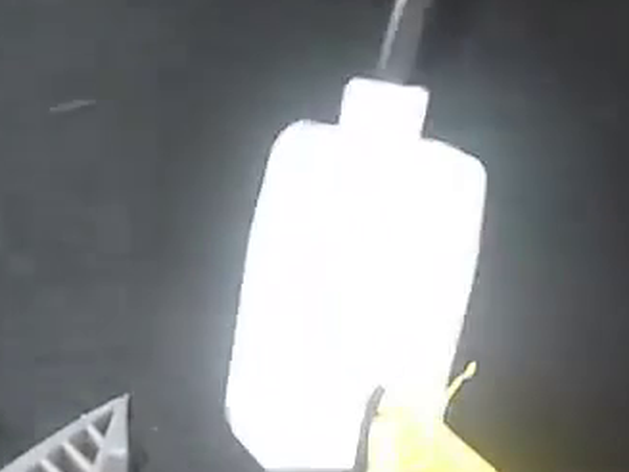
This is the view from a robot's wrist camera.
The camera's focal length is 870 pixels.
Q: In this picture, how far from the camera is the white outlet socket @ (357, 298) (inches)? Just the number.
A: 5
Q: In this picture, how far from the camera is point (200, 350) (inches)? Just the number.
A: 6
Q: In this picture, how far from the camera is point (211, 52) (inches)? Just the number.
A: 5
